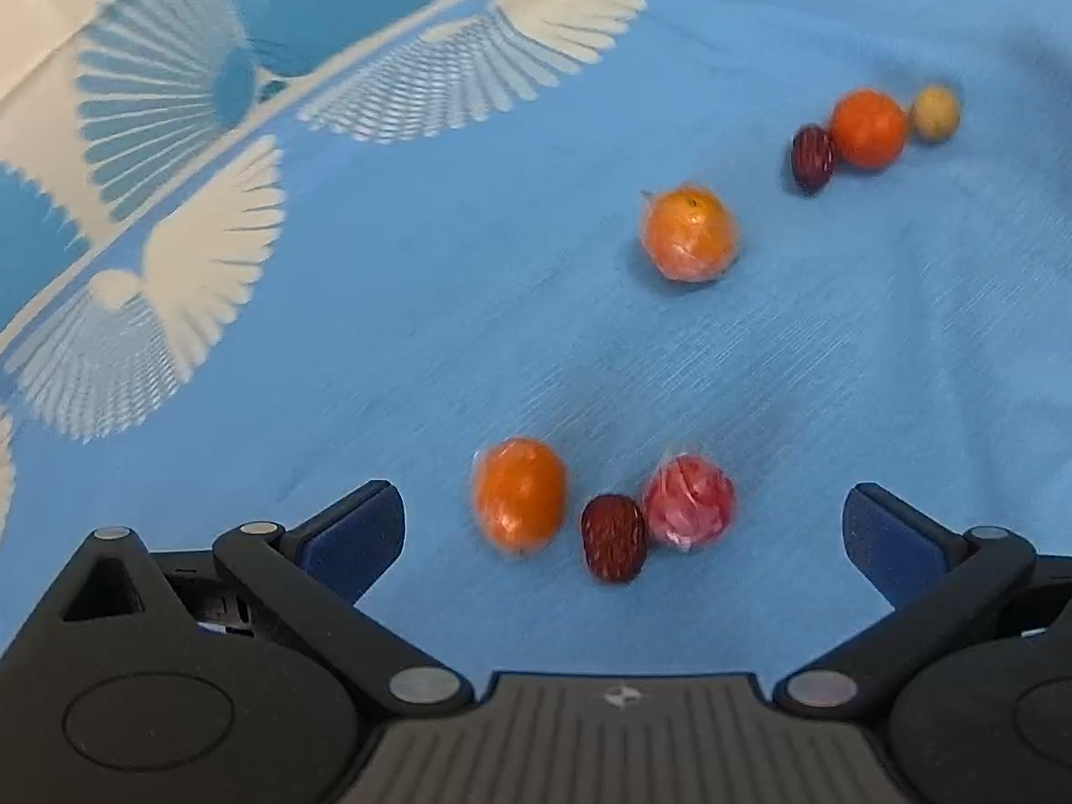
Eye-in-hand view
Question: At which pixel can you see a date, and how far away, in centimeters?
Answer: (614, 538), 21.9 cm

